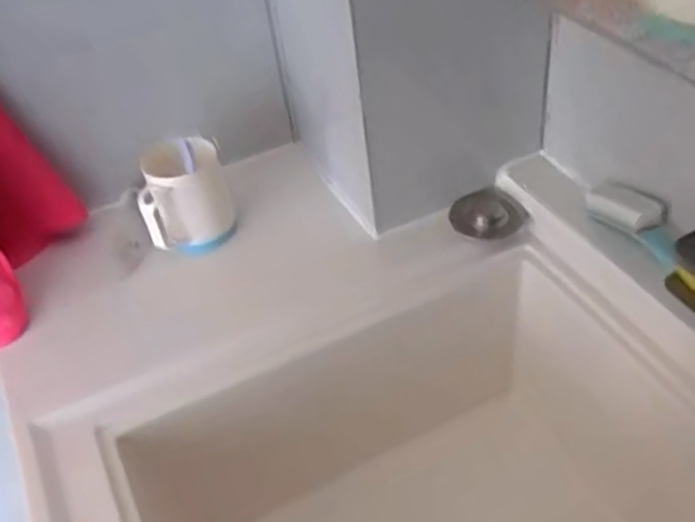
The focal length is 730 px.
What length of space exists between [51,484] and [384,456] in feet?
1.126

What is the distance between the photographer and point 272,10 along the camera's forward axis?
0.731m

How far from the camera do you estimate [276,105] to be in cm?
91.0

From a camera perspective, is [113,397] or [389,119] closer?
[113,397]

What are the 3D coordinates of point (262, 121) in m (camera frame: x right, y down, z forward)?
(-0.104, -0.171, 0.946)

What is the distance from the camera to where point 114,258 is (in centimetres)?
85.9

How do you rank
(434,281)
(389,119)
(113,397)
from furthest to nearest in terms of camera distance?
(389,119), (434,281), (113,397)

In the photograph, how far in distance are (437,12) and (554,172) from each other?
0.247 meters

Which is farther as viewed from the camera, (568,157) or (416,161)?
(416,161)

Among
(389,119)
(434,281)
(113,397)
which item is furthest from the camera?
(389,119)

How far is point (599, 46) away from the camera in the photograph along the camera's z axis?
2.470 ft

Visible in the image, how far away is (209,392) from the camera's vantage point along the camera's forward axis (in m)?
0.724

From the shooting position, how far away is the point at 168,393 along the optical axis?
0.720 meters

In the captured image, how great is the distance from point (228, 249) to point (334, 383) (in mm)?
211

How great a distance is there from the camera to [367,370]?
765 mm

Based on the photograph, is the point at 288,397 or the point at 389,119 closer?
the point at 288,397

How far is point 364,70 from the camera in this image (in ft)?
2.600

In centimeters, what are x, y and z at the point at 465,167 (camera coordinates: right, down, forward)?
(16.1, -12.6, 99.3)

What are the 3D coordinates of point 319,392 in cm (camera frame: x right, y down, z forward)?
(-2.9, 13.7, 76.2)

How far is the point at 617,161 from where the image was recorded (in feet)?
2.789

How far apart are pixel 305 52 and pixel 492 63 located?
0.217 metres

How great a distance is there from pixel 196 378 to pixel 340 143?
0.379 m

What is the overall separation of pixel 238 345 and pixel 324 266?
0.475ft
